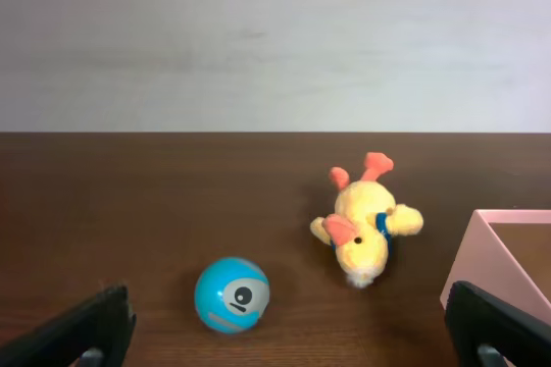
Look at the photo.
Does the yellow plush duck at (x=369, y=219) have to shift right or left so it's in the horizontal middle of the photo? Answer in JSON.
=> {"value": "left"}
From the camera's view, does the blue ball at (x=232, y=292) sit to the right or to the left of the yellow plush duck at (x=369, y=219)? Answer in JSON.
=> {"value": "left"}
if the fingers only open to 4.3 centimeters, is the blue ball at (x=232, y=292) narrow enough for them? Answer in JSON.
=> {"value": false}
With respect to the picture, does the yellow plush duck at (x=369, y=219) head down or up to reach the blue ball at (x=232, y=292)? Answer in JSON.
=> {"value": "down"}
